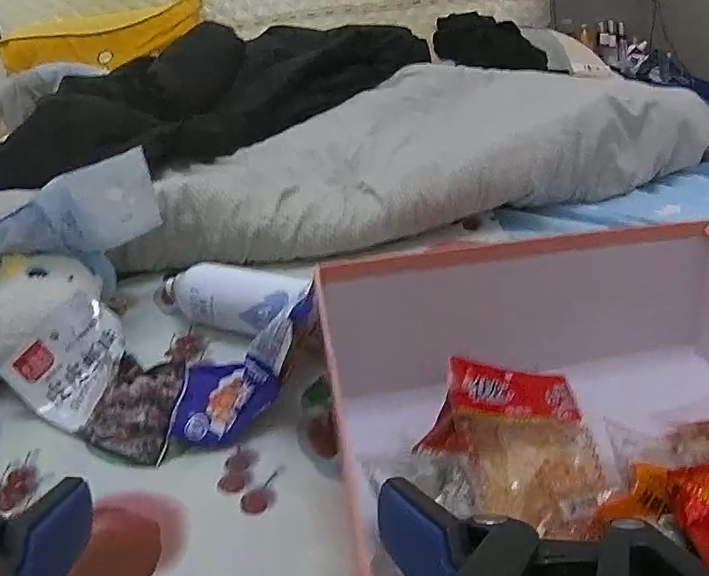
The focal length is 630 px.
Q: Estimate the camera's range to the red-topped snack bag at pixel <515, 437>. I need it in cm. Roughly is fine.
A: I'd say 40 cm.
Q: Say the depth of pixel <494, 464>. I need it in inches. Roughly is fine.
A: Depth: 15 in.
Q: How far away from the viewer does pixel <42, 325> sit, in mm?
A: Around 493 mm.
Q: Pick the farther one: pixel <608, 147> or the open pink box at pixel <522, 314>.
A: It would be pixel <608, 147>.
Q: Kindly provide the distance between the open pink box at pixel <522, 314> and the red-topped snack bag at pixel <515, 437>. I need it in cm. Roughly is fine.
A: Estimated: 11 cm.
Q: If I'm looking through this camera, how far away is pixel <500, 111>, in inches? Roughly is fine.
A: 32 in, roughly.
